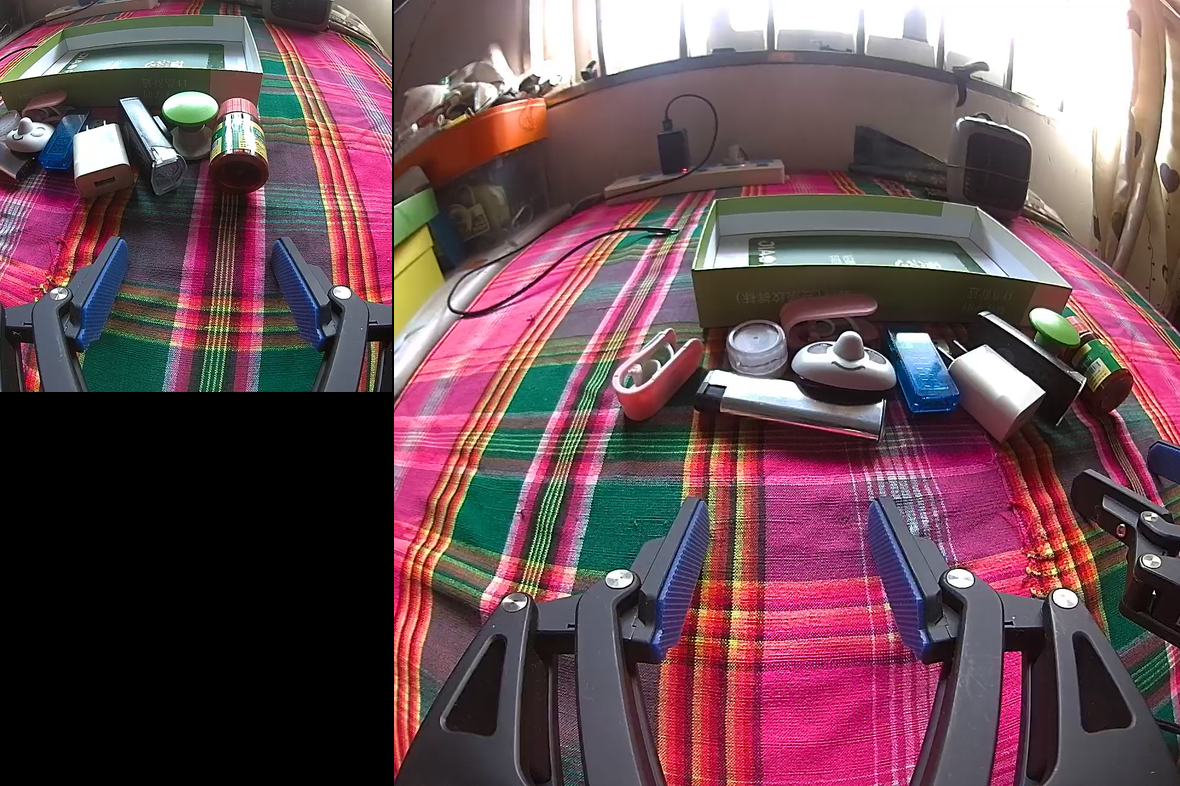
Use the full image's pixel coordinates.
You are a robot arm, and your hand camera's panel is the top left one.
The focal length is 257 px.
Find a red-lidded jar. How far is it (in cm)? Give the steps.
Position in the image: (239, 151)
Edge pixels: (210, 146), (265, 144)
Apparent size = √((265 - 210)² + (146 - 144)²) = 55 px
Real size ≈ 2.9 cm
Distance from the camera = focal length × real size / apparent size = 257 × 2.9 / 55 = 13.6 cm
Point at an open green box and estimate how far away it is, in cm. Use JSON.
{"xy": [132, 84], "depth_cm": 18.2}
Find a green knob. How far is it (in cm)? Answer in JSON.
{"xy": [189, 113], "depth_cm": 14.5}
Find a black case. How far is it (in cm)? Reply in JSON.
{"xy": [148, 145], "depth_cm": 13.2}
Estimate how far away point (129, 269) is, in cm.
11.6
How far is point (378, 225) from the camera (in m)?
0.127
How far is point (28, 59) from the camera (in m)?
0.218
